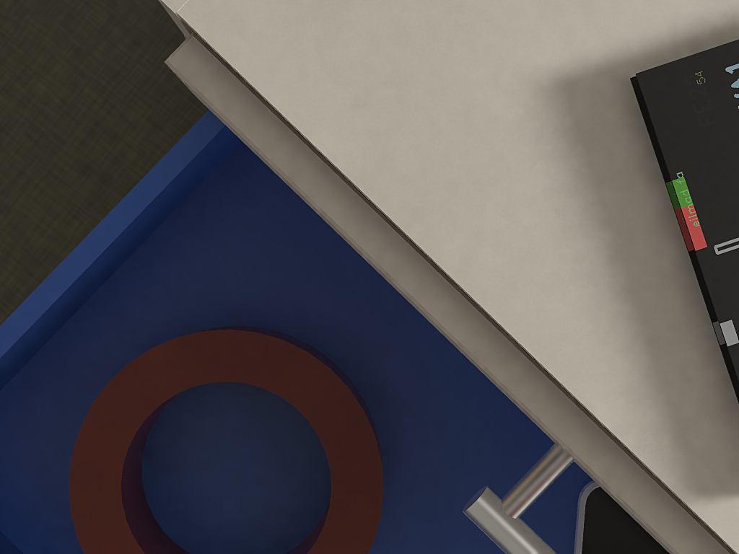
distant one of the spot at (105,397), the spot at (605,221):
The spot at (105,397).
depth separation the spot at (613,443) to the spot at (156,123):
0.44 metres.
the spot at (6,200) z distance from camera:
0.85 metres.
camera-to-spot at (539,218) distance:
0.40 metres.
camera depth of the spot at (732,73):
0.39 metres.
